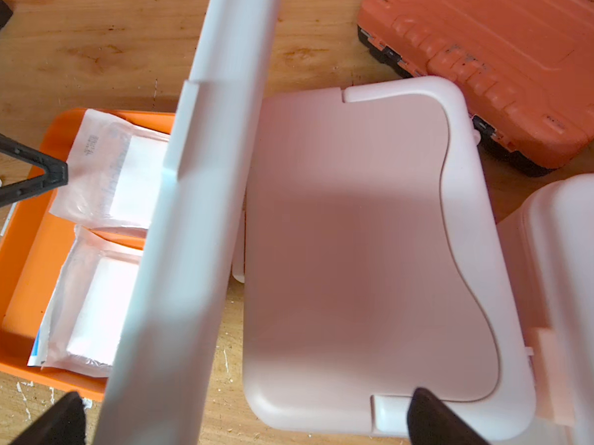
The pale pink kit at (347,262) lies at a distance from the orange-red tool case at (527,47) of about 31.6 cm.
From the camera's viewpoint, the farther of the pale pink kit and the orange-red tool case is the orange-red tool case.
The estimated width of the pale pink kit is 14.7 cm.
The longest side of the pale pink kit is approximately 20.9 cm.
